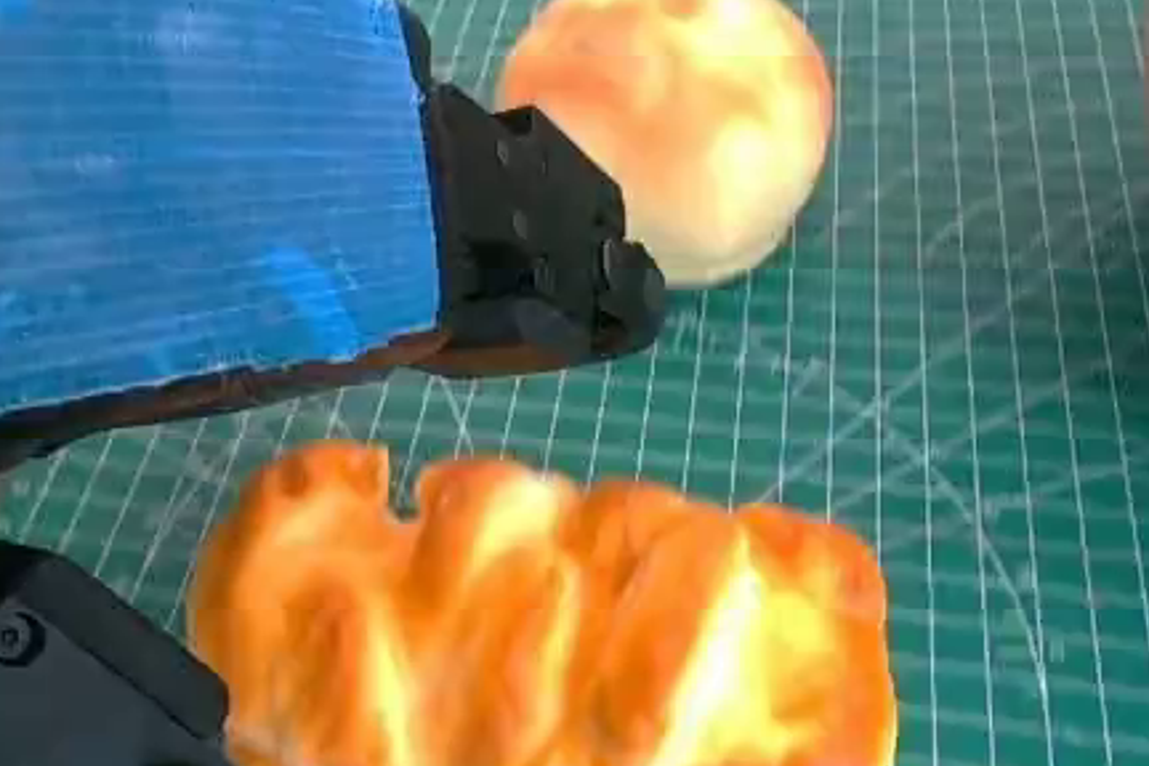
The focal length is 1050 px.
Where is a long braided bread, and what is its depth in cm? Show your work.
Position in the image: (559, 652)
Edge pixels: (191, 602), (896, 708)
Size in pixels = sqrt((896 - 191)^2 + (708 - 602)^2) = 713 px
True size ≈ 10.7 cm
Distance from the camera = focal length * true size / size in pixels = 1050 * 10.7 / 713 = 15.8 cm
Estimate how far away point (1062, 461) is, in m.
0.213
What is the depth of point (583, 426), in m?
0.227
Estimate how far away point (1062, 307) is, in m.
0.234
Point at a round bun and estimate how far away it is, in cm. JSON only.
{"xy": [679, 110], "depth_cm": 21.6}
